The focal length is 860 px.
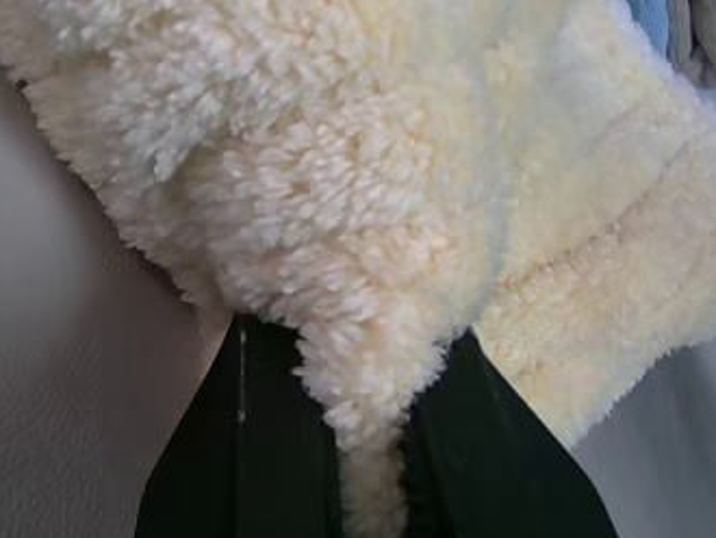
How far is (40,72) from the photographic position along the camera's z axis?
78mm

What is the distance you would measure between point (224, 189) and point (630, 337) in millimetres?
78

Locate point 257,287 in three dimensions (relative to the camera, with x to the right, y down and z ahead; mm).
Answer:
(-9, 2, 73)

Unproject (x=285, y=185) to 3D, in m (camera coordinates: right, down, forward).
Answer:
(-0.006, -0.007, 0.070)

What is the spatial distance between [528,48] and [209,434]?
0.212 ft

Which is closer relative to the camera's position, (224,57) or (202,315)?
(224,57)

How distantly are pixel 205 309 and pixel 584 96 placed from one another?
0.067m

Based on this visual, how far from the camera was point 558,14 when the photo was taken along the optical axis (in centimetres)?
12.4

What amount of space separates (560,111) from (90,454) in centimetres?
7.5

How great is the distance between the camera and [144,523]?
0.063 metres

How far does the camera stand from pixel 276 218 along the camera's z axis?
70 mm

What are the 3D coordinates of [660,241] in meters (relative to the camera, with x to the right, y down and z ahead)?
(0.043, -0.004, 0.130)

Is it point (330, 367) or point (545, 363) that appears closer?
point (330, 367)

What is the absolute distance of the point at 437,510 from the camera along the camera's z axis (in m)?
0.064

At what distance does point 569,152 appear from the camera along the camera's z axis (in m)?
0.118

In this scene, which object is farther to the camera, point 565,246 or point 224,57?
point 565,246

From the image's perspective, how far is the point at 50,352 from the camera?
0.084 metres

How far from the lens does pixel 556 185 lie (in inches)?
4.53

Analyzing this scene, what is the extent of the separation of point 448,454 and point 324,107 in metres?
0.029

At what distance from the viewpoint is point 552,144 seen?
0.373 ft
